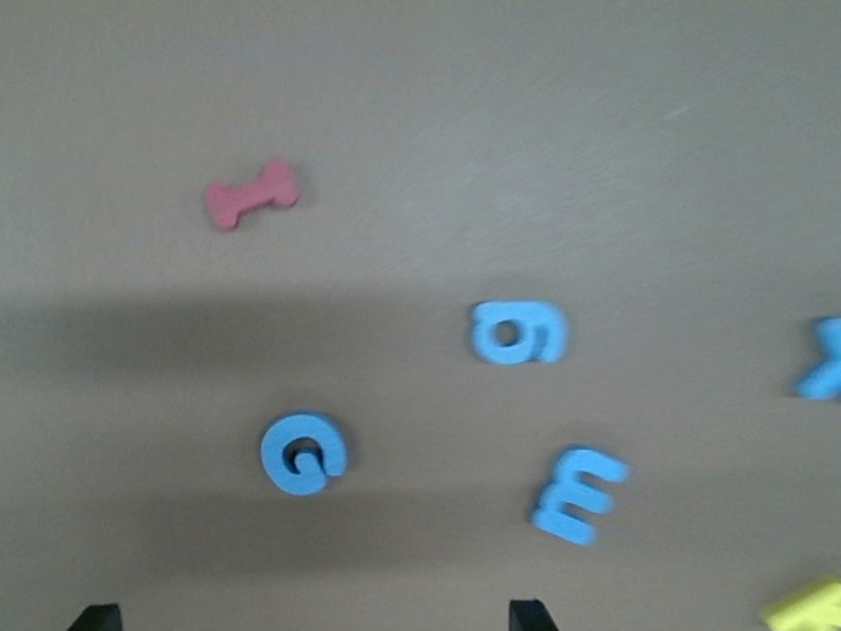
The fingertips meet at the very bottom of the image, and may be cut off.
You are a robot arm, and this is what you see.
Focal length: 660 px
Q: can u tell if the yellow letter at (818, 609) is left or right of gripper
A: Confirmed: right.
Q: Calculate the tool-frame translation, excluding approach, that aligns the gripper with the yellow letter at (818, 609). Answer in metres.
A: Move the gripper 0.192 metres right and 0.043 metres down.
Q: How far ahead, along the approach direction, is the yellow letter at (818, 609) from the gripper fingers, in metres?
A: 0.086 metres along the approach axis.
